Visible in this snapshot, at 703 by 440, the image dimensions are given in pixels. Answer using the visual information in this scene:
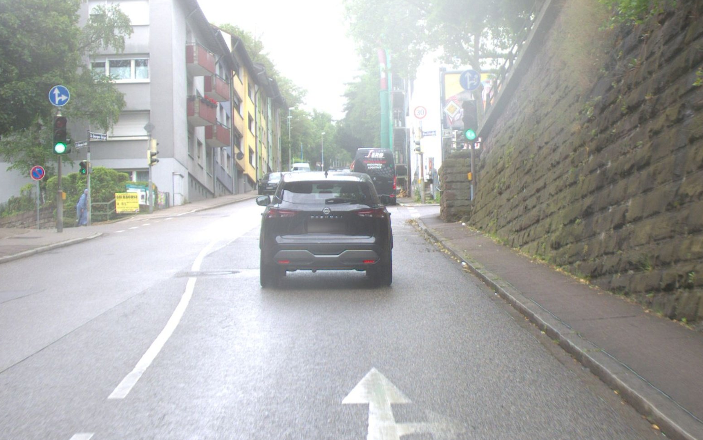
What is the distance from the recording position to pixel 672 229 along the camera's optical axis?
15.8 m

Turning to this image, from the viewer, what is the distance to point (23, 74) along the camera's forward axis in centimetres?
4937

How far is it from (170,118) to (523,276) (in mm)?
54961

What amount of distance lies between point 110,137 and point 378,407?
66463 millimetres

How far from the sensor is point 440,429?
31.5ft

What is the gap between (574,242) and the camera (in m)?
22.7

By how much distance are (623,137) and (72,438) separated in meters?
12.0

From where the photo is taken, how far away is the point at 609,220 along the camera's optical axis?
2005cm

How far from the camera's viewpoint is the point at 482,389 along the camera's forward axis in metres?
11.6

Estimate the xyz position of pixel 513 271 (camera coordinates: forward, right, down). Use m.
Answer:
(23.30, 2.43, 0.77)

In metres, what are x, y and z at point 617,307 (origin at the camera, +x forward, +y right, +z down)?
(16.68, 2.86, 0.94)

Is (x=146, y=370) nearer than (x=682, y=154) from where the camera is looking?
Yes

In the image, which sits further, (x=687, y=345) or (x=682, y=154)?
(x=682, y=154)

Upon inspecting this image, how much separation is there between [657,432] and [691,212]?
19.4 feet

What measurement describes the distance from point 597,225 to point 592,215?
0.38 m

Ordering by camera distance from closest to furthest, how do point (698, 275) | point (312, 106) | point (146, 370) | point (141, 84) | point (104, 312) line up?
point (146, 370) → point (698, 275) → point (104, 312) → point (312, 106) → point (141, 84)

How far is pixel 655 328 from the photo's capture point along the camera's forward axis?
14.4 meters

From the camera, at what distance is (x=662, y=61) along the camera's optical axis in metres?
17.9

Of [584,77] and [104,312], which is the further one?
[584,77]

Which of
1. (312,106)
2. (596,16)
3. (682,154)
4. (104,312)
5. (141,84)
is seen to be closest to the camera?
(682,154)

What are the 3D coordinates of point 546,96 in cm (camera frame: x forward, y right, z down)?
(3046, 385, -241)

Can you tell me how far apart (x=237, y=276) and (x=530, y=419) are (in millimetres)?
14185

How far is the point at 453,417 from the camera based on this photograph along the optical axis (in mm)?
10224
